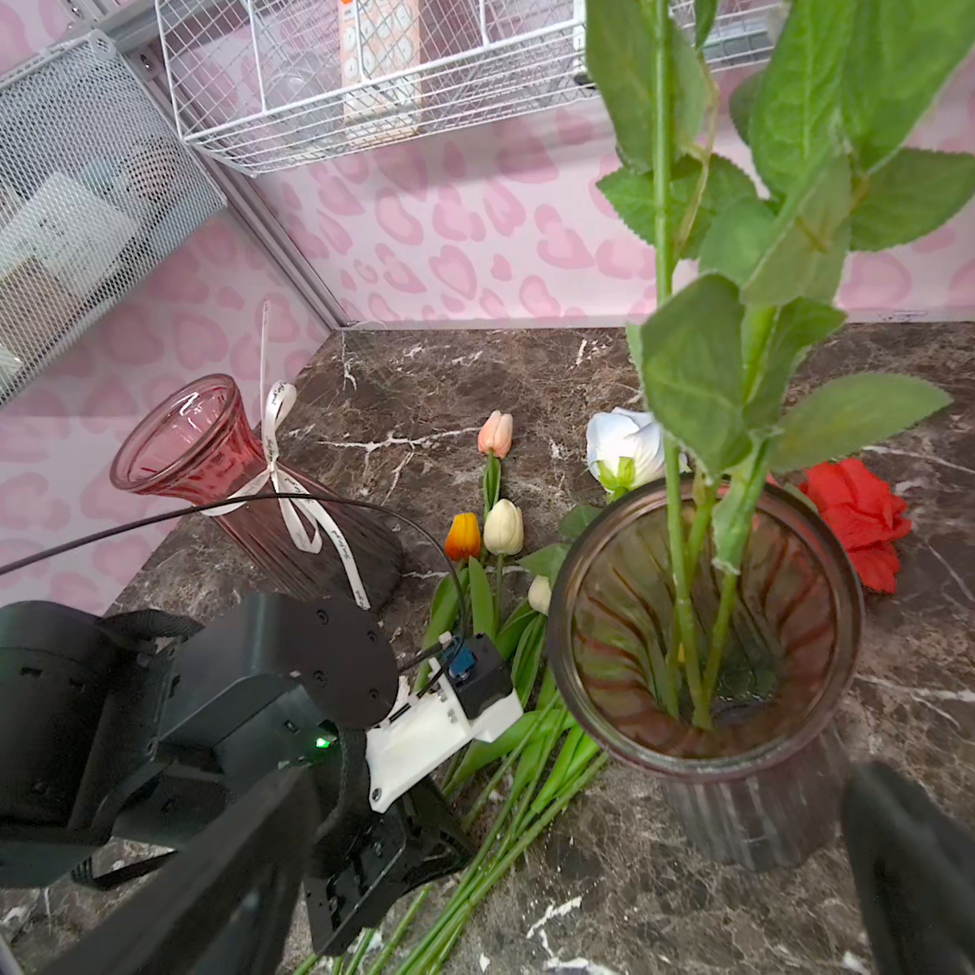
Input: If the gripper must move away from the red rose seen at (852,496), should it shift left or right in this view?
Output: left
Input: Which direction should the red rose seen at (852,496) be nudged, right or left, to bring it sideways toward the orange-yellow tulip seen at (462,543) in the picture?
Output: left
